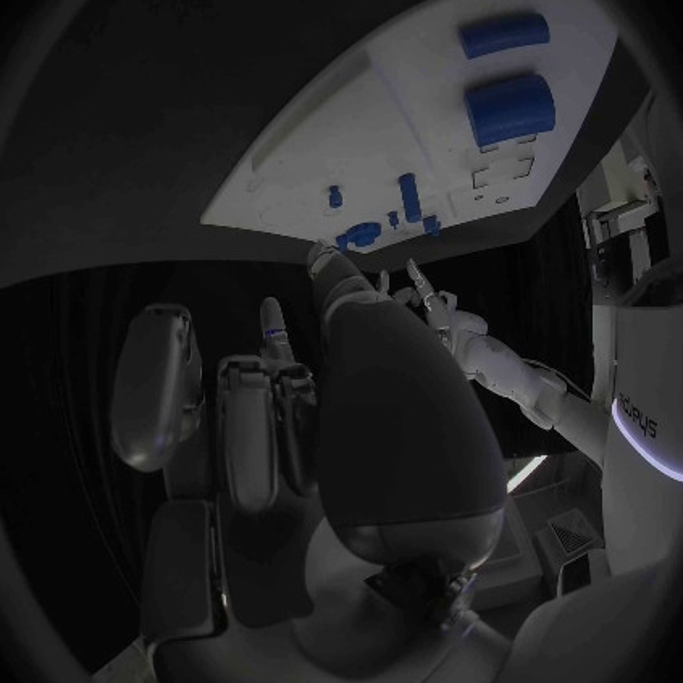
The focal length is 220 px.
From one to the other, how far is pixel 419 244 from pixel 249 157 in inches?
18.47

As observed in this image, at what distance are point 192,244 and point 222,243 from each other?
43mm

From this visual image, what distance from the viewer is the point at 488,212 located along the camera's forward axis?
313mm

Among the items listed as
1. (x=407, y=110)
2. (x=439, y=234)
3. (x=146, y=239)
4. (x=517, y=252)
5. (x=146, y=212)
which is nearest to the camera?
(x=407, y=110)

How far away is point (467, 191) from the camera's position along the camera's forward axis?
23.9cm

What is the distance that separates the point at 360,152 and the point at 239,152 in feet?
0.313

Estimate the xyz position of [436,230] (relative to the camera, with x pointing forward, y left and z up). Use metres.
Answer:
(0.319, -0.156, 0.144)

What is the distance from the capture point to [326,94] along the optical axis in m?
0.092

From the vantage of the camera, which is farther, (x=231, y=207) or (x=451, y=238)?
(x=451, y=238)

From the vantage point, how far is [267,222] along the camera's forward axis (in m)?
0.247

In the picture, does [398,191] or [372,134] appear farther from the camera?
[398,191]

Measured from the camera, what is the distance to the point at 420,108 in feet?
0.383

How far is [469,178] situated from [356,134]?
0.176m

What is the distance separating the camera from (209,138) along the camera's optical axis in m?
0.110

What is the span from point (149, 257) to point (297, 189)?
234 mm

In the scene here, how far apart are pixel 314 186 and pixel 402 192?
0.278 ft

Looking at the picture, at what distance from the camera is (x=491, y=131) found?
0.327 feet

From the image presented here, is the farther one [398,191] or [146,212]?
[398,191]

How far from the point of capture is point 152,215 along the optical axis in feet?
0.509

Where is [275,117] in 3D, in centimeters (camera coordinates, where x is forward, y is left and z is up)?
(11.2, 4.3, 12.2)

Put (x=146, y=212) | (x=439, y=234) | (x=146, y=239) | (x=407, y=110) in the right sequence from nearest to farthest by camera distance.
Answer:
(x=407, y=110) → (x=146, y=212) → (x=146, y=239) → (x=439, y=234)

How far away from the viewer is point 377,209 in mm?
265

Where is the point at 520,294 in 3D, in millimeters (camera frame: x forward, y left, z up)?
(1179, -1215, 247)
